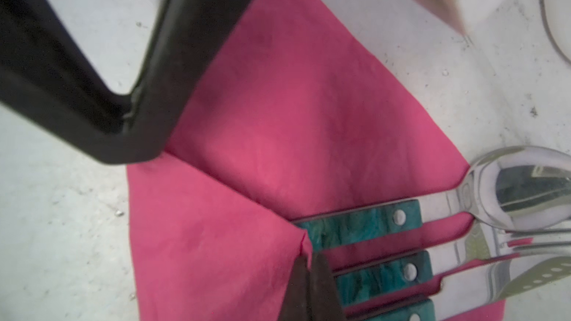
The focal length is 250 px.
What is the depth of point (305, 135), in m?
0.11
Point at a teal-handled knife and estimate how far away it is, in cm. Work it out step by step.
Pixel: (487, 283)
Opposite edges: (459, 272), (473, 309)
Size in the image = √((473 - 459)² + (309 - 272)²) = 40 px
Physical size ≈ 1.9 cm
Depth = focal length × physical size / size in the image = 250 × 1.9 / 40 = 11.9 cm
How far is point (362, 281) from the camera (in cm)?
10.7
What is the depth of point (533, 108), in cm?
16.2
